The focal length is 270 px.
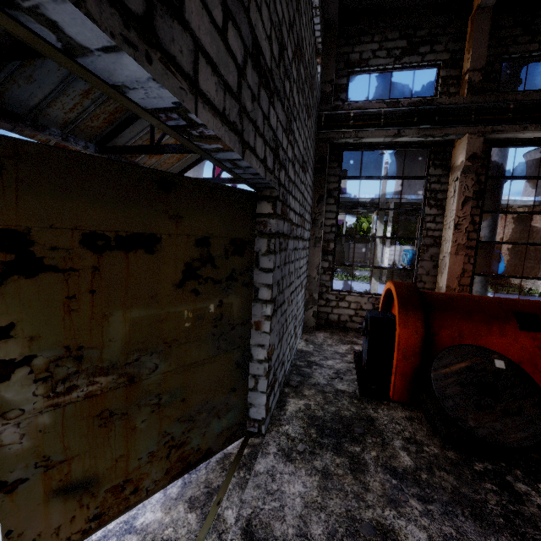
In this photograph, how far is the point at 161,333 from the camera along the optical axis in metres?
3.14

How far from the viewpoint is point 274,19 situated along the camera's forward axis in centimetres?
308

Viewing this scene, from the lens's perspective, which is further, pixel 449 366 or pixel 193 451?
pixel 449 366

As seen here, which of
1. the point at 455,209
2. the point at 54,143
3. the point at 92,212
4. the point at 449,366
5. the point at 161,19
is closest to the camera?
the point at 161,19

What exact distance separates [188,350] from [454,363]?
14.2ft

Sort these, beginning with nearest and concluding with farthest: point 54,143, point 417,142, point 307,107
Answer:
point 54,143 < point 307,107 < point 417,142

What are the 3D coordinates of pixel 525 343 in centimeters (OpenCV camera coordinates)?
(473, 136, 502)

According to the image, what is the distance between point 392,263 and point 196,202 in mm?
53192

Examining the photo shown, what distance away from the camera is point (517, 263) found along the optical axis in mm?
28172

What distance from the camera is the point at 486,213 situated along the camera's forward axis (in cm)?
875

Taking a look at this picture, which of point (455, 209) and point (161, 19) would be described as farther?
point (455, 209)

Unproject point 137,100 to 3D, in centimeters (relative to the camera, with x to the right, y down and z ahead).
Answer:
(-72, -92, 147)

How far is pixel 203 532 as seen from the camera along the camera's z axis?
2.92 meters

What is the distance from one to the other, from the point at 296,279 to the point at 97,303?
4.63 m

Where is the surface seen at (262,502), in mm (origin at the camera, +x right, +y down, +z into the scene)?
(-98, 2826, 3295)

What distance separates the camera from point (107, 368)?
276 centimetres

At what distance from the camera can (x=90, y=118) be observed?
2.62m

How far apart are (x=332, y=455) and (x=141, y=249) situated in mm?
4049

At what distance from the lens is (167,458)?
338cm

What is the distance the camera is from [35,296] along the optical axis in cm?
228

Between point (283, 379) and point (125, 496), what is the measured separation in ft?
11.3

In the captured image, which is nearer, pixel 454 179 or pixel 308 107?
pixel 308 107

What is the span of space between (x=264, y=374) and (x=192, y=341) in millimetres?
1369
